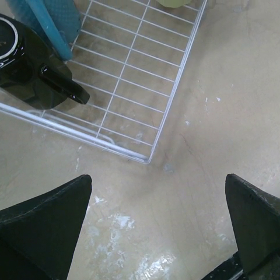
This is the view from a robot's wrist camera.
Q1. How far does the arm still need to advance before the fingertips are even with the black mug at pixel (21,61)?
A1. 13.6 cm

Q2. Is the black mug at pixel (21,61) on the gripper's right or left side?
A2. Left

